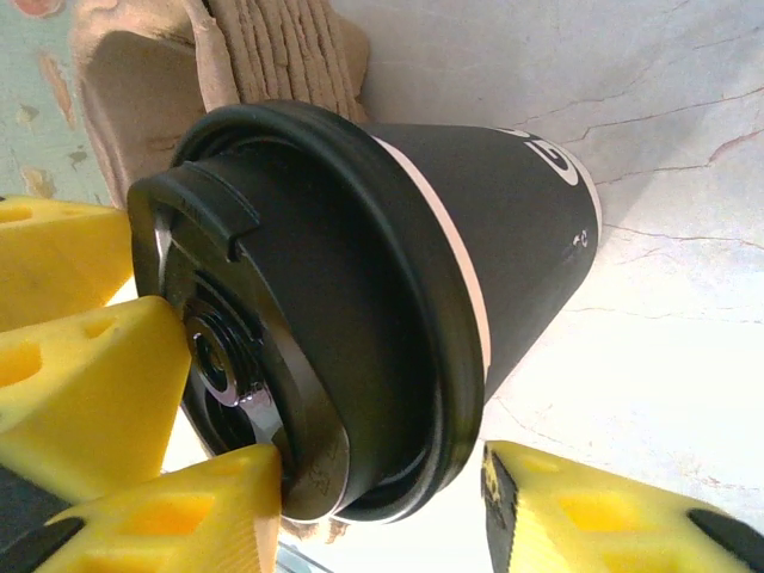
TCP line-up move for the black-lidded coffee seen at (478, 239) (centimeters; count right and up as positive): [+2, +4]
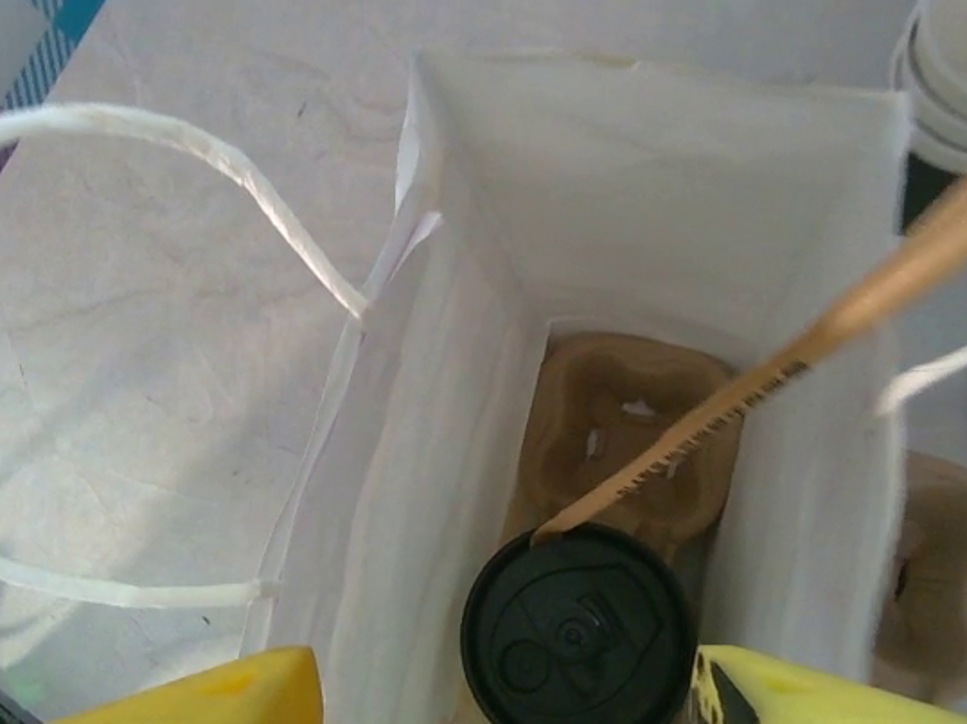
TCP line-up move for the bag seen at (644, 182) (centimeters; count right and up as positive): [+4, +4]
